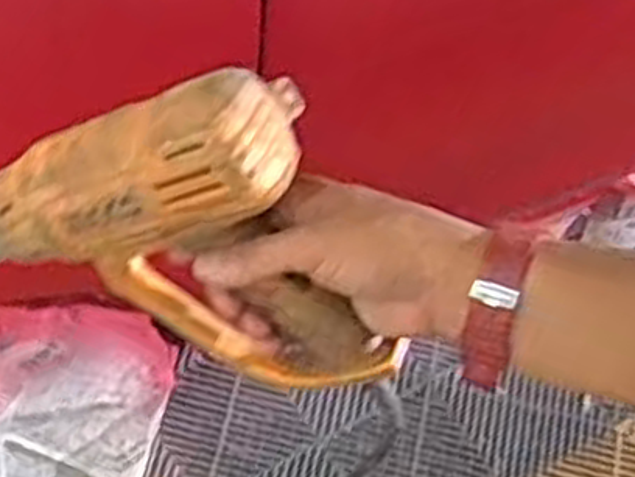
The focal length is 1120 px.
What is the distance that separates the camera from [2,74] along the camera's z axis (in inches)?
34.52

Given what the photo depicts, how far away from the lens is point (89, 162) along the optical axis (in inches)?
22.17

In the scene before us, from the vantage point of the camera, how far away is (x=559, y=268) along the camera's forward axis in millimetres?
533

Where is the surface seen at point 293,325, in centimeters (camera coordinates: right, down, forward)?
(-1.4, 4.7, 60.5)

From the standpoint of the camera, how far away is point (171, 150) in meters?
0.54

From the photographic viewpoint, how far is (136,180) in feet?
1.81

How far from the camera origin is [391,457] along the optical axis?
5.363 feet

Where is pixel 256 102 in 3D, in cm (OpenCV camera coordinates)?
(-3.1, -6.6, 54.3)

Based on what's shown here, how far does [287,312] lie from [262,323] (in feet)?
0.06

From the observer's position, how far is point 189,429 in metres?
1.61

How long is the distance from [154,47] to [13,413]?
501mm

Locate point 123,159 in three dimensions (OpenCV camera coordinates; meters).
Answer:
(-0.097, -0.039, 0.552)

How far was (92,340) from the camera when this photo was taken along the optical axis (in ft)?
3.85

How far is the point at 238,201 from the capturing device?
53.7 centimetres
